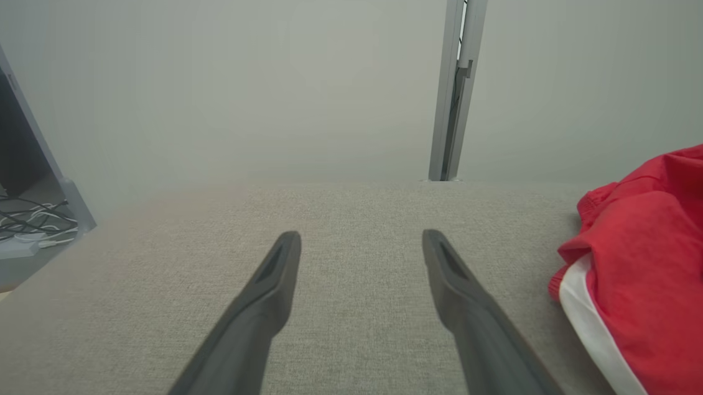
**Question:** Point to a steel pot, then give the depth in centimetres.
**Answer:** I can't see the steel pot here.

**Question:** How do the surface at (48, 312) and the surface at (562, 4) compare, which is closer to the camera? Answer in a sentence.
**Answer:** In the depth comparison of the surface at (48, 312) and the surface at (562, 4), the closer one is the surface at (48, 312).

